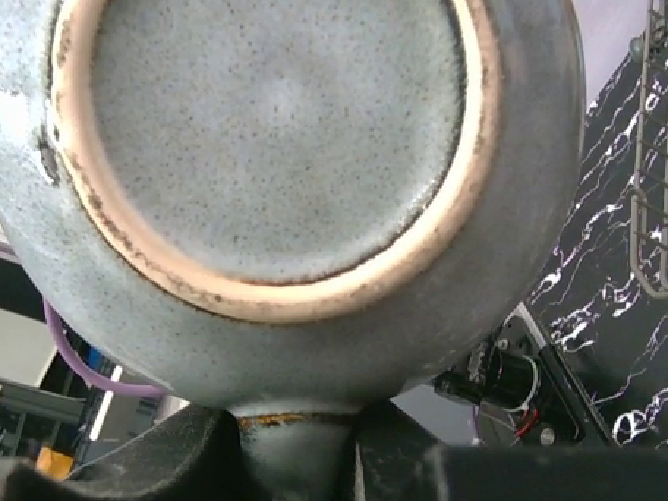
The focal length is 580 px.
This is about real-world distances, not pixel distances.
<question>Distance between the spot at pixel (321, 271) and the spot at pixel (84, 98) please</question>
<answer>0.037m</answer>
<question>Distance between the spot at pixel (3, 195) and the spot at pixel (630, 432) please</question>
<answer>0.548m</answer>
<question>Distance between the spot at pixel (377, 289) and the spot at pixel (27, 101) please</question>
<answer>0.051m</answer>
<question>What's the depth of the spot at pixel (84, 98) in this frame?</question>
<answer>0.073m</answer>
<question>Tell me by how much the spot at pixel (630, 432) is farther from the camera than the spot at pixel (3, 195).</question>
<answer>0.421m</answer>
<question>the spot at pixel (377, 289) further than 0.2m from cam
Return a boolean.</question>
<answer>False</answer>
